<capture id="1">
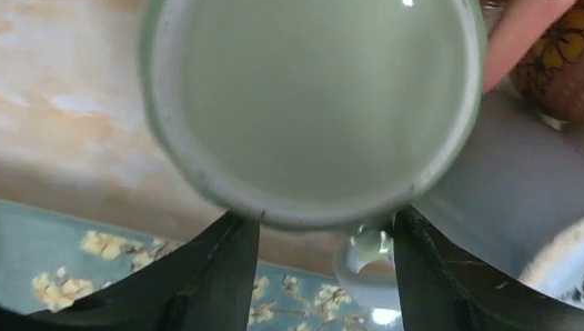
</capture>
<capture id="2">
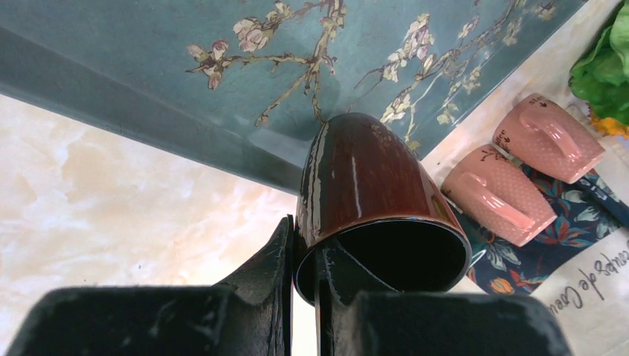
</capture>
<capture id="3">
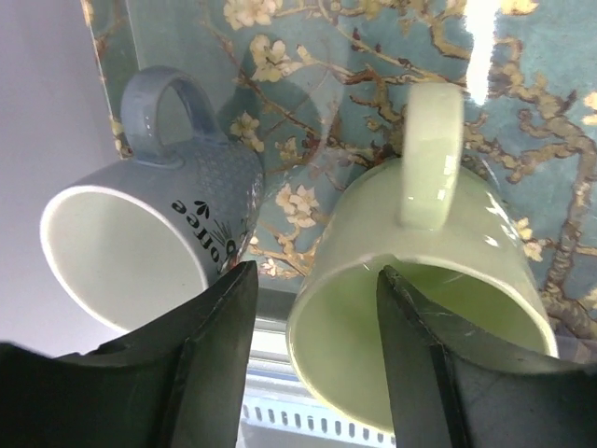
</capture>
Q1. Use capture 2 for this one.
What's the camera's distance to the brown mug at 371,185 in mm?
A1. 114 mm

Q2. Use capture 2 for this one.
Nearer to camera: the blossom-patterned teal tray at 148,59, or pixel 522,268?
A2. the blossom-patterned teal tray at 148,59

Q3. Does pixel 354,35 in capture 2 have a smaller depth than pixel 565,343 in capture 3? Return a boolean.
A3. true

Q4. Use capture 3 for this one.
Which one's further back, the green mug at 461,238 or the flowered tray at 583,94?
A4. the flowered tray

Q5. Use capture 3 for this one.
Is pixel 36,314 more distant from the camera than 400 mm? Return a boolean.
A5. false

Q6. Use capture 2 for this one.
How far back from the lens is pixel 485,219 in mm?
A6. 356 mm

